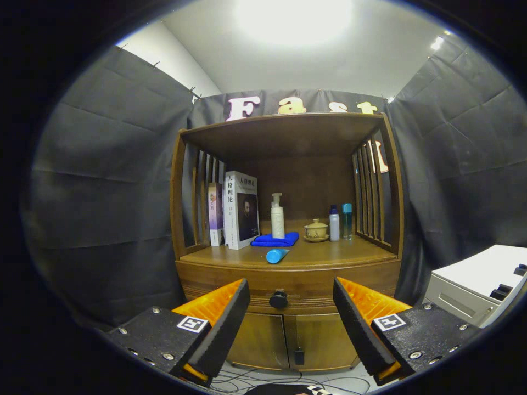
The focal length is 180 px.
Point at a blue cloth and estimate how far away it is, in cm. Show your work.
Pixel: (263, 240)
Opposite edges: (251, 242), (298, 238)
Apparent size = √((298 - 251)² + (242 - 238)²) = 47 px
Real size ≈ 15.8 cm
Depth = focal length × real size / apparent size = 180 × 15.8 / 47 = 60.5 cm
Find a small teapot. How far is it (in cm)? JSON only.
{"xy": [317, 228], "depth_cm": 57.7}
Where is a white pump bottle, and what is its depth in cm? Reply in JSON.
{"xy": [275, 212], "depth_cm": 61.3}
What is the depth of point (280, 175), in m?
0.72
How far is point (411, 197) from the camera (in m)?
1.05
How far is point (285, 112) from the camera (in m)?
1.22
